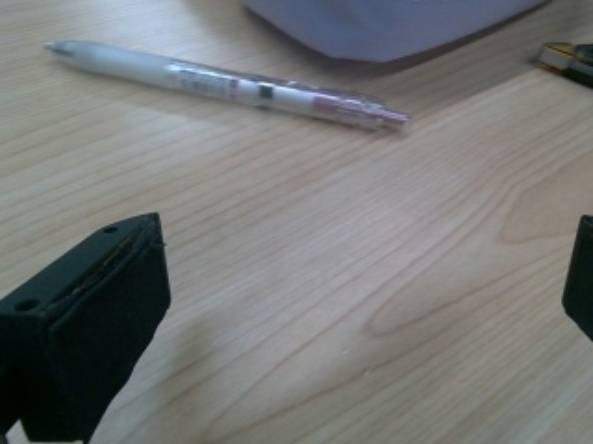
<question>Checking: how far is pixel (201, 239) from my camera right now?
(A) 12.7 centimetres
(B) 35.2 centimetres
(C) 21.2 centimetres</question>
<answer>A</answer>
<question>am i right that pixel (340, 287) is further from camera than the pen at pixel (227, 84)
(A) No
(B) Yes</question>
<answer>A</answer>
<question>Estimate depth: pixel (19, 60).
(A) 8.4 centimetres
(B) 17.0 centimetres</question>
<answer>B</answer>
